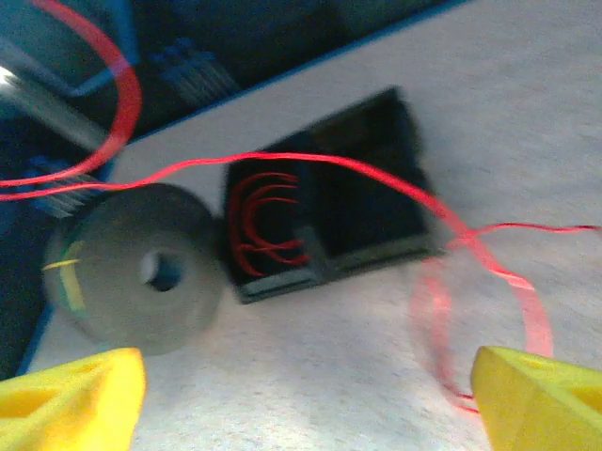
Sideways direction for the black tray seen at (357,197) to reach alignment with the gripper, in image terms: left.
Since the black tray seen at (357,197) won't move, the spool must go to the right in the image to meet it.
